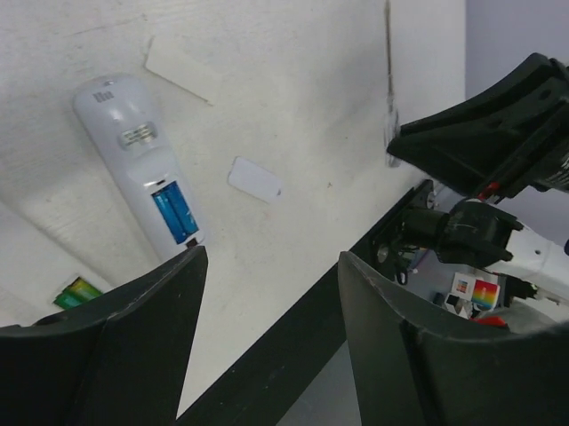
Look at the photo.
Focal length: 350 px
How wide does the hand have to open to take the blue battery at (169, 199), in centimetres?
1.9 cm
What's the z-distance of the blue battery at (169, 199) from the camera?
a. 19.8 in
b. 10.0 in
b
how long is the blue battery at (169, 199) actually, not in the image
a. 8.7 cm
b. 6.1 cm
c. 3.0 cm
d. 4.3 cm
d
